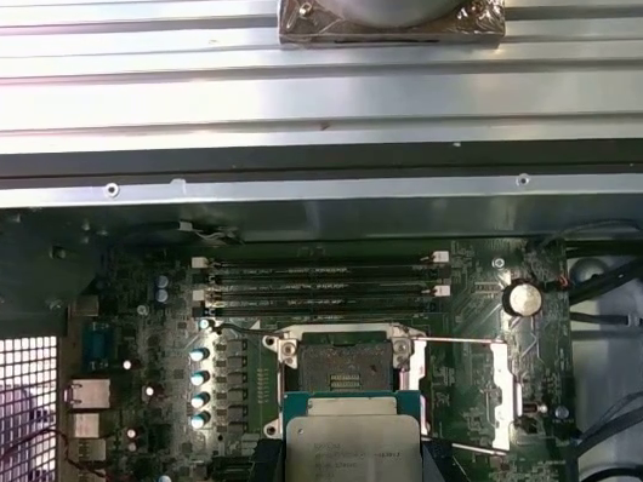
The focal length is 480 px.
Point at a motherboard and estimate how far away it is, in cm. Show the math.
Pixel: (201, 336)
Edges: (79, 372), (572, 375)
Size in pixels = sqrt((572 - 79)^2 + (375 - 372)^2) = 493 px
Actual size: about 30.5 cm
Depth = focal length * actual size / size in pixels = 480 * 30.5 / 493 = 29.7 cm
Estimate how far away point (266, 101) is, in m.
0.339
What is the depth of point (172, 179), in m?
0.163
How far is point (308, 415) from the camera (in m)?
0.155
